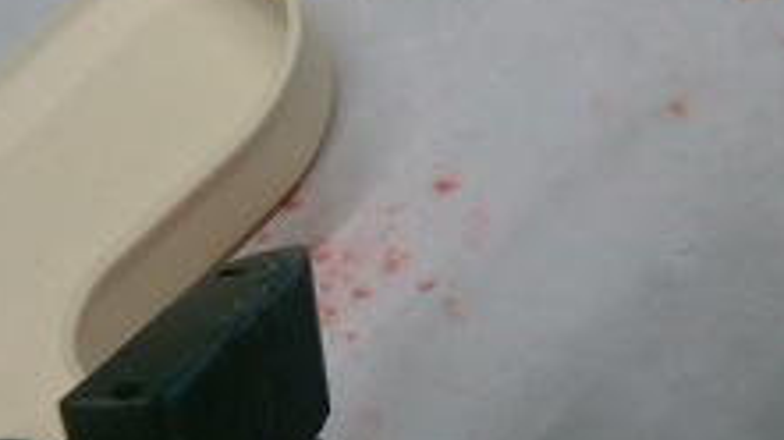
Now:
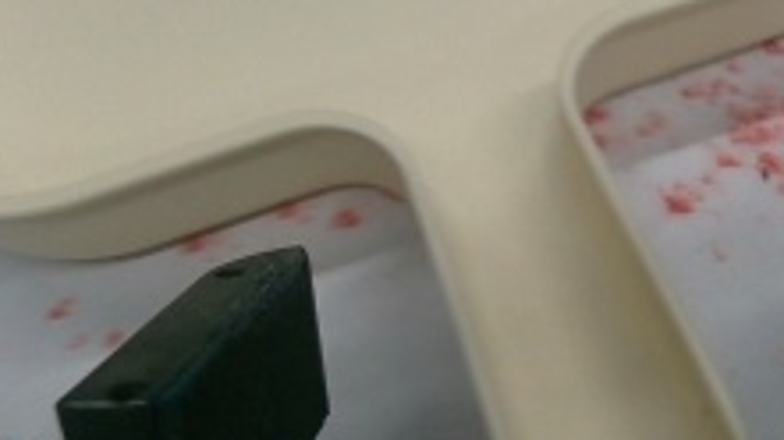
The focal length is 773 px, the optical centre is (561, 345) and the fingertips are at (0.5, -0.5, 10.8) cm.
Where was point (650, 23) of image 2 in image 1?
[145, 253]
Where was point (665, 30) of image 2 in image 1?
[165, 249]
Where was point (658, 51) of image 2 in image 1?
[177, 263]
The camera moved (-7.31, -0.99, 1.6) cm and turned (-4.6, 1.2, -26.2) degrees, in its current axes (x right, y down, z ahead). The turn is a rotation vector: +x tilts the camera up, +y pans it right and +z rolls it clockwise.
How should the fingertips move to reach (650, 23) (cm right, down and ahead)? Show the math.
Same point in image 1: (145, 253)
Lens distortion: small
With the camera's turn undone = (145, 253) rotated by (4.6, -1.2, 26.2) degrees = (216, 5)
Disparity in x = 216 - 650 = -434 px
Pixels from centre = 216 - 561 = -345 px
Depth = (focal length * move right - pixels from centre * move ahead) / disparity = (773 * (-7.31) - (-345) * 1.6) / (-434) = (-5650.63 - (-552)) / (-434) = -5098.63 / (-434) = 11.7 cm
Right of the camera = (x - centre x) * depth / focal length = (650 - 561) * 11.7 / 773 = 1.3 cm
Down from the camera = (y - centre y) * depth / focal length = (23 - 345) * 11.7 / 773 = -4.9 cm
From the fingertips = (right, down, depth) - fingertips = (1.3, -4.9, 11.7) - (0.5, -0.5, 10.8) = (0.8, -4.4, 0.9) cm
Between the fingers? no
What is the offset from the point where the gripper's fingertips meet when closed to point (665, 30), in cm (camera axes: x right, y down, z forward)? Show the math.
Same point in image 1: (165, 249)
Lens distortion: small
With the camera's turn undone = (165, 249) rotated by (4.6, -1.2, 26.2) degrees = (236, 11)
Disparity in x = 236 - 665 = -429 px
Pixels from centre = 236 - 561 = -325 px
Depth = (focal length * move right - pixels from centre * move ahead) / disparity = (773 * (-7.31) - (-325) * 1.6) / (-429) = (-5650.63 - (-520)) / (-429) = -5130.63 / (-429) = 12.0 cm
Right of the camera = (x - centre x) * depth / focal length = (665 - 561) * 12.0 / 773 = 1.6 cm
Down from the camera = (y - centre y) * depth / focal length = (30 - 345) * 12.0 / 773 = -4.9 cm
From the fingertips = (right, down, depth) - fingertips = (1.6, -4.9, 12.0) - (0.5, -0.5, 10.8) = (1.1, -4.4, 1.2) cm
Between the fingers? no
